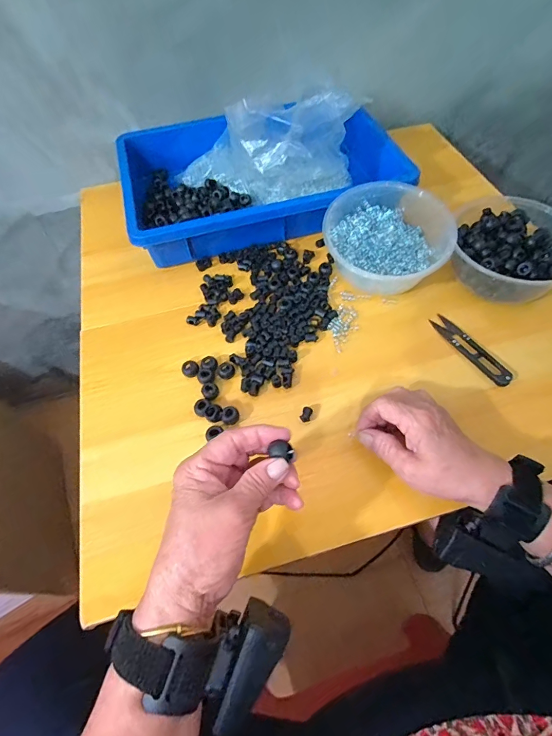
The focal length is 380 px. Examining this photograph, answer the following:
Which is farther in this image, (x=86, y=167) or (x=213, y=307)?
(x=86, y=167)

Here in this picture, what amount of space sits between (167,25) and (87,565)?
62.1cm

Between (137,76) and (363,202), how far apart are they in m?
0.357

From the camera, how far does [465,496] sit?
0.959ft

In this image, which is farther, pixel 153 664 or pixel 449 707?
pixel 449 707

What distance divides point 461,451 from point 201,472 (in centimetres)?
19.8

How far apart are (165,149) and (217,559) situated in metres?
0.570

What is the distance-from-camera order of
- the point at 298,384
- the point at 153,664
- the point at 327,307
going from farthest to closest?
the point at 327,307
the point at 298,384
the point at 153,664

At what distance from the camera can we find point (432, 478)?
29.9cm

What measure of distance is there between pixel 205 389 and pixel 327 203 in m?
0.257

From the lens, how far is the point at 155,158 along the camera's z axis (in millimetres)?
568

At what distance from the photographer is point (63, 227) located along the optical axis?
650mm

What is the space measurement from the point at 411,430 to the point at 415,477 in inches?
1.44

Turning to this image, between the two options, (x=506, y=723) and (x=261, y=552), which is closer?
(x=506, y=723)

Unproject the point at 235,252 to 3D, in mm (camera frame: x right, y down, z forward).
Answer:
(-53, -149, 496)

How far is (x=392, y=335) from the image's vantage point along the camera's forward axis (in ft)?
1.390

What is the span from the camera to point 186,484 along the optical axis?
9.72 inches

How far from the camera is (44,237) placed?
0.655 metres

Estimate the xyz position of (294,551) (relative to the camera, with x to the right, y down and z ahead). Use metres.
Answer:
(0.015, 0.148, 0.311)

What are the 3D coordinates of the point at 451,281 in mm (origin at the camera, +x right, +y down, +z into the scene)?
(211, -104, 464)

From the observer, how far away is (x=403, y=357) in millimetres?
405

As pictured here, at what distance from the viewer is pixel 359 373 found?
15.67 inches

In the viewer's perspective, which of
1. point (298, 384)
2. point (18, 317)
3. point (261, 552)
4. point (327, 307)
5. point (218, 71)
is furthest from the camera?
point (18, 317)
